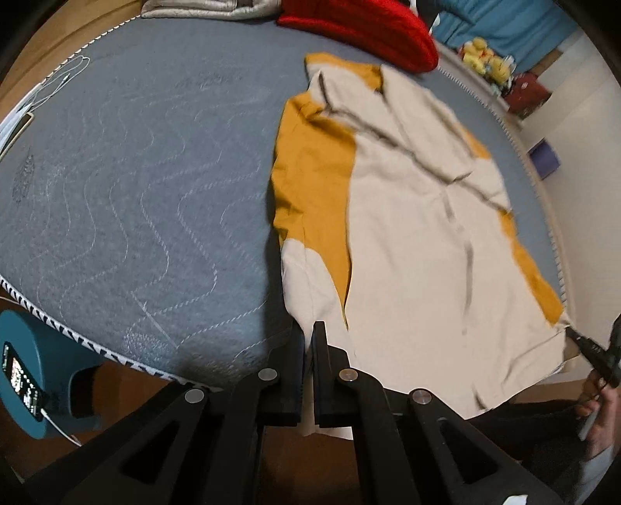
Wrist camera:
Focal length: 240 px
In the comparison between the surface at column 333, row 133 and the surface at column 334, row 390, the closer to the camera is the surface at column 334, row 390.
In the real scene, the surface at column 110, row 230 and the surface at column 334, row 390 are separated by twenty-eight centimetres, point to point.
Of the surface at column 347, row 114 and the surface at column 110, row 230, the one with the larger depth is the surface at column 347, row 114.
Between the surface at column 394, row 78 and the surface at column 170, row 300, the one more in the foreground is the surface at column 170, row 300.
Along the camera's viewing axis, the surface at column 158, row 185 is twenty-three centimetres out.
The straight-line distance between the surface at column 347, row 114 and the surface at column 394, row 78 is twenty-five centimetres.
